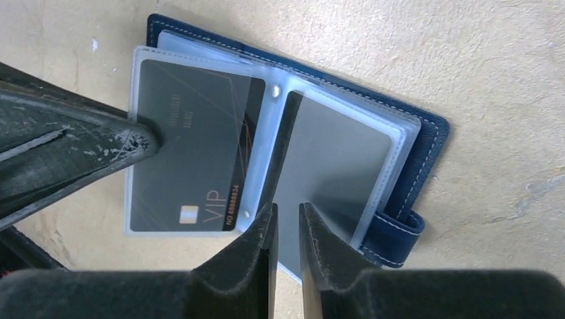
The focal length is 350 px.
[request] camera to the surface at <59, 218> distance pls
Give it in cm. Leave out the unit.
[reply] 32.5
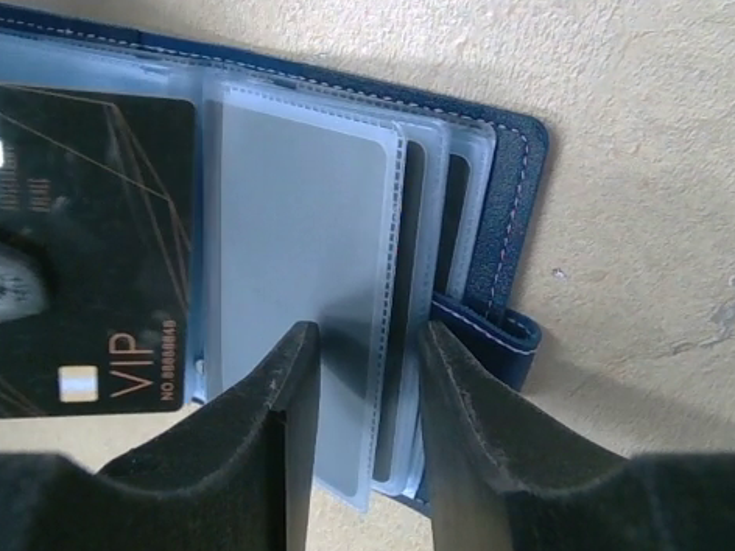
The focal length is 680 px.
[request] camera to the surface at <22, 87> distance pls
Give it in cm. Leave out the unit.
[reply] 14.1
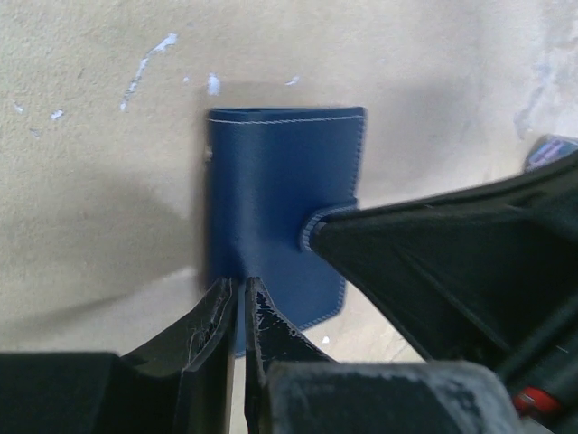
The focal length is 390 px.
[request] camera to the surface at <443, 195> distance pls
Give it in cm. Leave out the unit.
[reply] 15.0
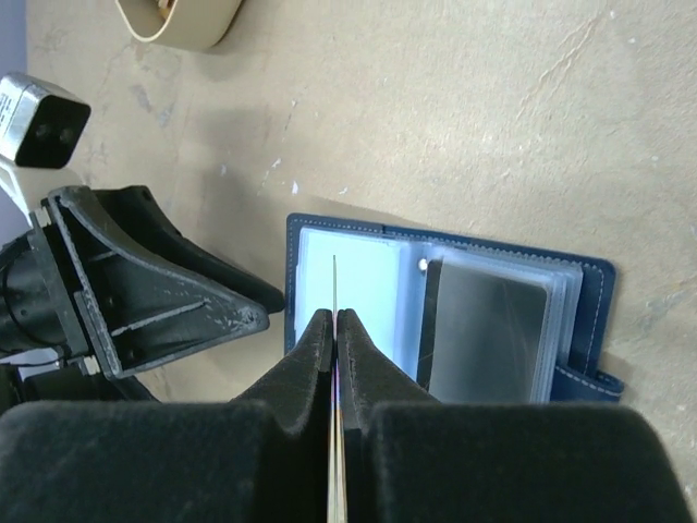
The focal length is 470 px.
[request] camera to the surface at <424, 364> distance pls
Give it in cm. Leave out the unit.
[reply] 21.4
